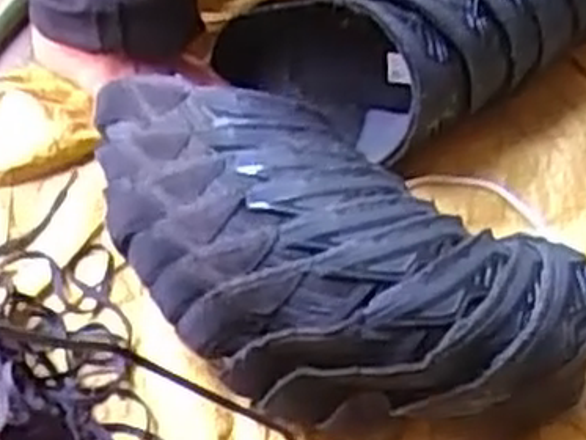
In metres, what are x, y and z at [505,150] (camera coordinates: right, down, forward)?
(0.190, -0.063, 0.964)

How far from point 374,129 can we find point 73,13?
0.280 m

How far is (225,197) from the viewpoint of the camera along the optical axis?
0.780 metres

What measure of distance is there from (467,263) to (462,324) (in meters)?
0.044

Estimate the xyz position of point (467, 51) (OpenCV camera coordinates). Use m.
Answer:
(0.144, -0.139, 0.892)

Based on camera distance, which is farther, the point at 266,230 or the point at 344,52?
the point at 344,52

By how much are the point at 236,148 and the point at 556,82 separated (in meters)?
0.381

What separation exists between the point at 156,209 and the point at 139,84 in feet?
0.419

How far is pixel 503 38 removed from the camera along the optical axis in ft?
2.989

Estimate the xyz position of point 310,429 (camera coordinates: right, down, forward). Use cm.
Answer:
(1.3, 15.3, 79.0)

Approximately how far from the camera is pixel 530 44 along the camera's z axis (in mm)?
922

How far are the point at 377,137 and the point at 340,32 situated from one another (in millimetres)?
99

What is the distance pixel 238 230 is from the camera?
76.9 centimetres

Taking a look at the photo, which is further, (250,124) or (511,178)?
(511,178)

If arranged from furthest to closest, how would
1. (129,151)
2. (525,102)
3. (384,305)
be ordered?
(525,102), (129,151), (384,305)

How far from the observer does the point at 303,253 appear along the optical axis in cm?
73.9

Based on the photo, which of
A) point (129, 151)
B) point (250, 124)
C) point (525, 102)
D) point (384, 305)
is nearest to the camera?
point (384, 305)

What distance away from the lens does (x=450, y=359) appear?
2.310ft

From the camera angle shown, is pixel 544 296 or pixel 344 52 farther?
pixel 344 52

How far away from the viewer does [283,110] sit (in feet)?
2.667

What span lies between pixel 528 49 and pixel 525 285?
0.920 ft

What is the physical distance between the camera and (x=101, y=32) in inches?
37.30

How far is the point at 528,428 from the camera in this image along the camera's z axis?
78.1cm
